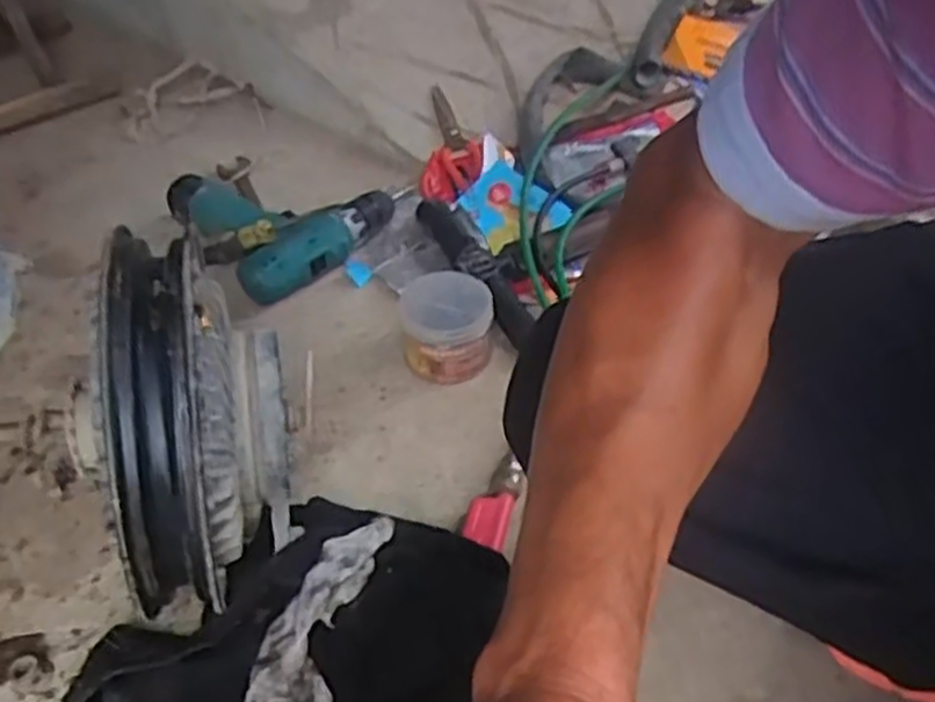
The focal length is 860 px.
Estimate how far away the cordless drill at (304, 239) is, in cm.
90.9
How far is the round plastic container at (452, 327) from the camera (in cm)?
80.0
